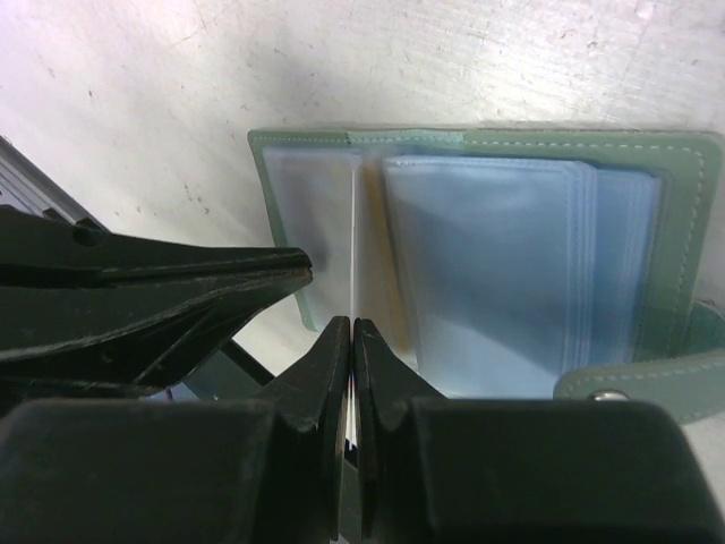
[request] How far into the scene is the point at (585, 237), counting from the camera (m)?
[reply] The depth is 0.116 metres.
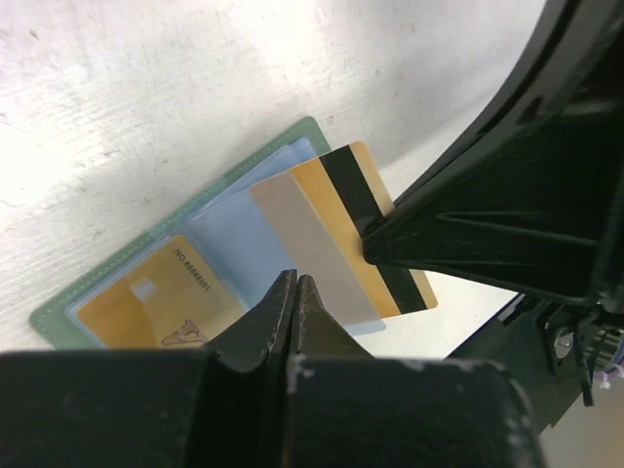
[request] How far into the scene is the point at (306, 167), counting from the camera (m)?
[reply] The depth is 0.145 metres.
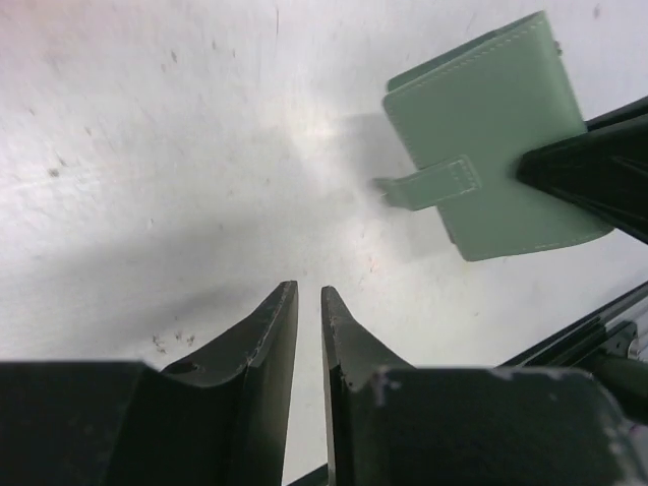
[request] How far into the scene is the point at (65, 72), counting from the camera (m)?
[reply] The depth is 0.187 metres.
